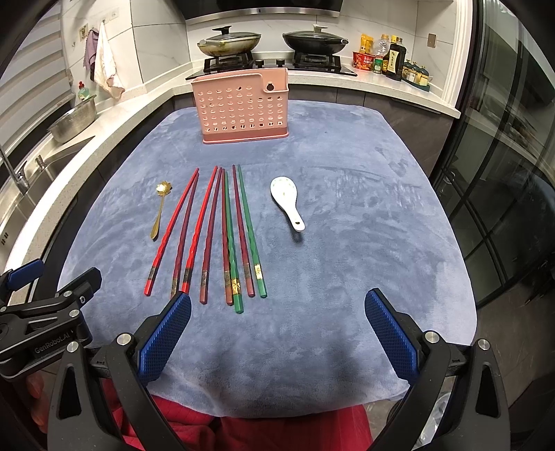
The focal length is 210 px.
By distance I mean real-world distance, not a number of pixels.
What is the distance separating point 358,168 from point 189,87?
0.756 meters

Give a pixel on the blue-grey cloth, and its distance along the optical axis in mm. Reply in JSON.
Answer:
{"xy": [364, 243], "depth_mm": 265}

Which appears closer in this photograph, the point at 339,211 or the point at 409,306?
the point at 409,306

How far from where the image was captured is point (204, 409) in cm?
14.9

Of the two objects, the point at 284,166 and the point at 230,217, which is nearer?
the point at 230,217

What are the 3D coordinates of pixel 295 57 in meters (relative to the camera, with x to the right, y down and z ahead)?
(0.085, -0.935, 0.857)

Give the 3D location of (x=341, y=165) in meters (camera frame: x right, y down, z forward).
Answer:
(0.113, -0.122, 0.363)

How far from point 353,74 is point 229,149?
2.379 feet

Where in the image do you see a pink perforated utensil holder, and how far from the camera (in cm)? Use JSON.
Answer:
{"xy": [240, 106], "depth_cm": 35.5}

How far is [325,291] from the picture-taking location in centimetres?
22.9

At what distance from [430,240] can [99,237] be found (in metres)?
0.537

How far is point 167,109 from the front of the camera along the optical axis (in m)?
0.677

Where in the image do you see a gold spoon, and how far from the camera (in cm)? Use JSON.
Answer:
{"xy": [160, 208], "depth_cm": 31.0}

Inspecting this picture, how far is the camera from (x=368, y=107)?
0.737 meters

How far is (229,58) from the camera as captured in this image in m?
0.795

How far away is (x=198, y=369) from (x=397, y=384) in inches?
8.18

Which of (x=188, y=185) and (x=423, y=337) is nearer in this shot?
(x=423, y=337)

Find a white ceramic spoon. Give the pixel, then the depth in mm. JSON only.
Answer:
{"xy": [288, 201], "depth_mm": 296}

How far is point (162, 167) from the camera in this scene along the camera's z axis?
37.9 centimetres

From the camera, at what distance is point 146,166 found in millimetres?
388

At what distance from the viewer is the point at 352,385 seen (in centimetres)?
16.4
